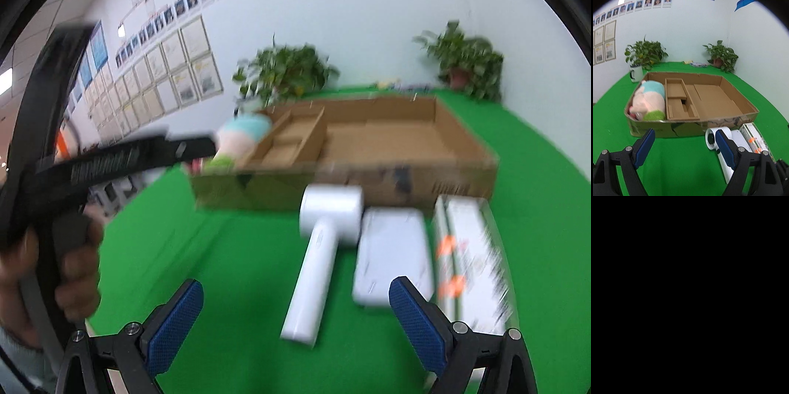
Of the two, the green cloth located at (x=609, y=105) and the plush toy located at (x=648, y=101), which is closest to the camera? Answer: Measured from the camera, the closer of the green cloth located at (x=609, y=105) and the plush toy located at (x=648, y=101) is the plush toy.
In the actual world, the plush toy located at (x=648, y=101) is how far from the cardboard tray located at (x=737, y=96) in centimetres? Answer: The plush toy located at (x=648, y=101) and the cardboard tray located at (x=737, y=96) sit about 39 centimeters from each other.
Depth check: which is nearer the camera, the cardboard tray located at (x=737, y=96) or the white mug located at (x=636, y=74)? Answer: In the depth comparison of the cardboard tray located at (x=737, y=96) and the white mug located at (x=636, y=74), the closer one is the cardboard tray.
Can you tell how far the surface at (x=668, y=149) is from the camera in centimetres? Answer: The camera is separated from the surface at (x=668, y=149) by 21 centimeters.
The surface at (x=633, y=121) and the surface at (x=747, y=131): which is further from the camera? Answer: Of the surface at (x=633, y=121) and the surface at (x=747, y=131), the camera is farther from the surface at (x=747, y=131).
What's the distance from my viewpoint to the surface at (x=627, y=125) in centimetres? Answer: Relative to the camera, the surface at (x=627, y=125) sits at a depth of 25 centimeters.
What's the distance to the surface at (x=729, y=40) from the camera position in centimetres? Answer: The z-distance from the camera to the surface at (x=729, y=40) is 111 centimeters.
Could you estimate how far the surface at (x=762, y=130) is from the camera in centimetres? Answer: The surface at (x=762, y=130) has a depth from the camera of 30 centimeters.
